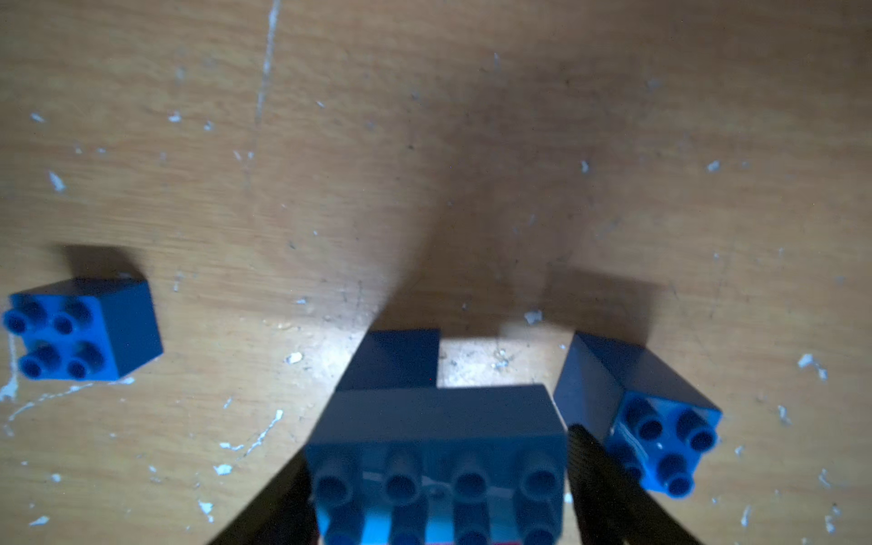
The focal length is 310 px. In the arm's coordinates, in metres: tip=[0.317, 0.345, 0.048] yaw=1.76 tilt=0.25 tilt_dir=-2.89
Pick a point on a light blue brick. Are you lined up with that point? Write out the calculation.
Light blue brick: pixel (434, 425)
Spot straight below the gripper: (444, 376)
Gap right in the picture ≈ -0.002 m
Gap up in the picture ≈ 0.024 m, ignoring height (the point only appears below the landing spot because of the viewpoint)
Picture right, in the arm's axes = (cos(yaw), sin(yaw)) = (cos(1.76), sin(1.76)) = (-0.188, 0.982)
Picture up, in the arm's axes = (-sin(yaw), cos(yaw)) = (-0.982, -0.188)
Move = gap right × picture right + gap up × picture up = -0.002 × (-0.188, 0.982) + 0.024 × (-0.982, -0.188) = (-0.023, -0.006) m
Goal = tip + move = (0.317, 0.345) + (-0.023, -0.006) = (0.294, 0.339) m
Length of the move = √((-0.023)² + (-0.006)²) = 0.024 m
Lined up (within 0.02 m)? 0.024 ≥ 0.02, so no
